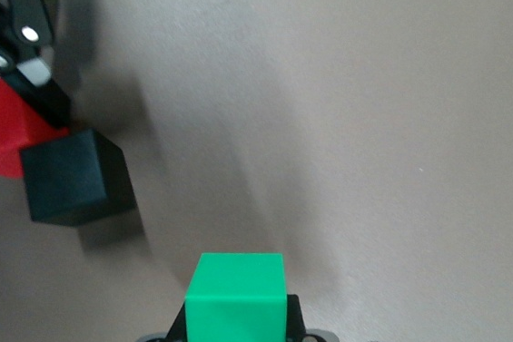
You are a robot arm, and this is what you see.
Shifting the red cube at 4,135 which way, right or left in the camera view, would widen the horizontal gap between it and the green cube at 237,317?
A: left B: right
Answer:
A
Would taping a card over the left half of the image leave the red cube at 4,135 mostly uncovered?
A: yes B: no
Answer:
B
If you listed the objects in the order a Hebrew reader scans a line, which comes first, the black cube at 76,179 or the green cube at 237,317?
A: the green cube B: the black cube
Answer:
A
